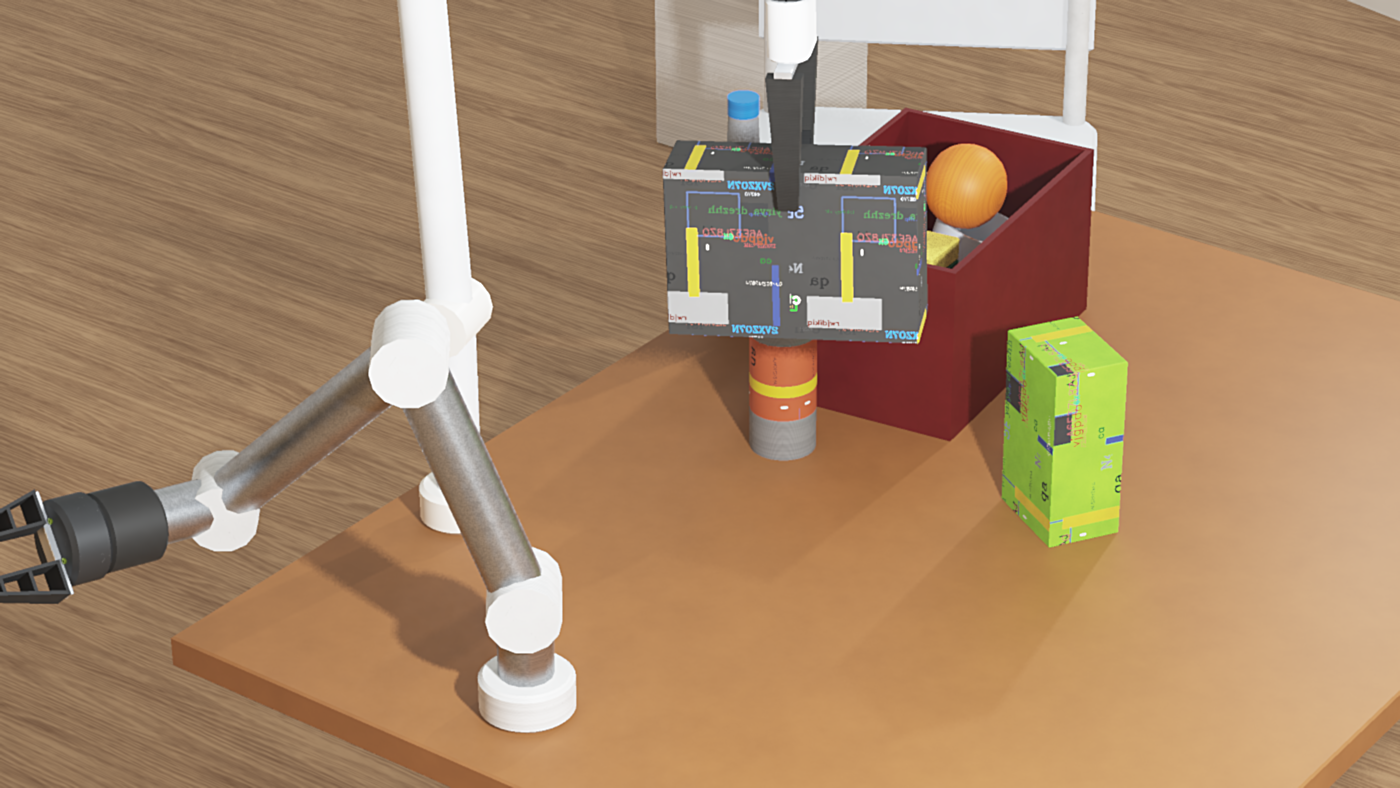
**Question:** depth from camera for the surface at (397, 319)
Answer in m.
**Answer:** 2.77

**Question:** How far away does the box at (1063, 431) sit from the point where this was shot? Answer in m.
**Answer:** 3.11

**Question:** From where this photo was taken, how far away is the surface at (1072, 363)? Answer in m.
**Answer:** 3.10

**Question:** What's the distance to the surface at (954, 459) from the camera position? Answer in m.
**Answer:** 3.29

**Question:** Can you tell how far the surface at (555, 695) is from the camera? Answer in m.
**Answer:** 2.90

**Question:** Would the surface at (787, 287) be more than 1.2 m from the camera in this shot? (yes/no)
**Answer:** yes

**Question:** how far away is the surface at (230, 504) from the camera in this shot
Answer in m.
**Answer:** 2.98

